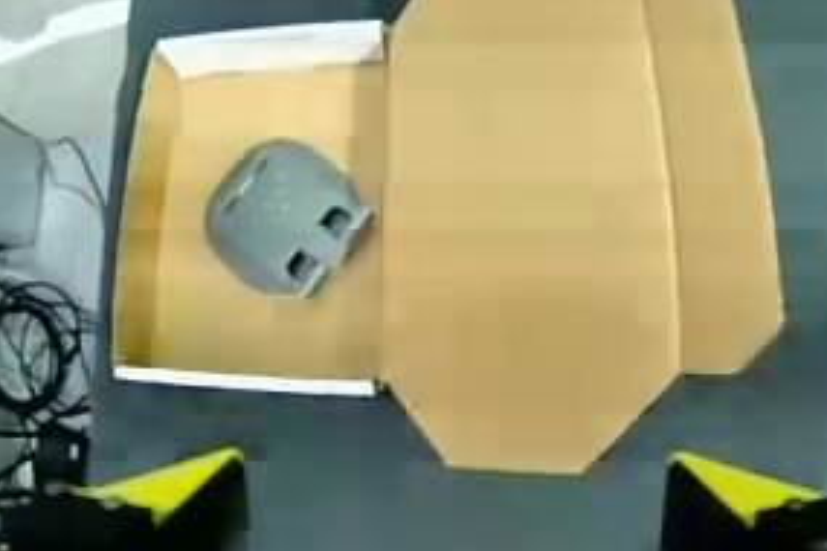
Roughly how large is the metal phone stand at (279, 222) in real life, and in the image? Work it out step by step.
True span ≈ 8.3 cm
Endpoints: (235, 274), (332, 162)
Apparent span = √((332 − 235)² + (274 − 162)²) = 148 px
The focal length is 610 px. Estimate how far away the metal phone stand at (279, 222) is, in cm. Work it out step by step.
Depth = focal length × true span / apparent span = 610 × 8.3 / 148 = 34.2 cm
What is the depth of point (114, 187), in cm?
35.4
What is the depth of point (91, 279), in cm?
100.2
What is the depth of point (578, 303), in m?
0.236
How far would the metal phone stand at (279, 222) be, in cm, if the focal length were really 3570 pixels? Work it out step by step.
Depth = focal length × true span / apparent span = 3570 × 8.3 / 148 = 200.2 cm
